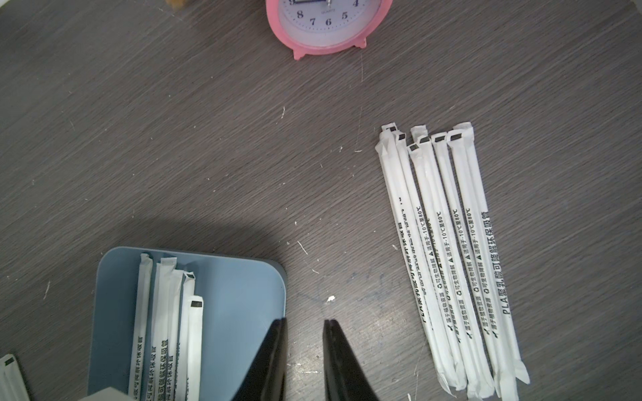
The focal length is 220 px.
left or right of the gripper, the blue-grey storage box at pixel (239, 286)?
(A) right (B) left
B
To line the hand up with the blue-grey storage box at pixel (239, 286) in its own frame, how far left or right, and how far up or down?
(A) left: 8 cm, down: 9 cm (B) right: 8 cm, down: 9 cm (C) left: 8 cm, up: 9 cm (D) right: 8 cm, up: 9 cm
A
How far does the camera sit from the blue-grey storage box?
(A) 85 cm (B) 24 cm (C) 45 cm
B
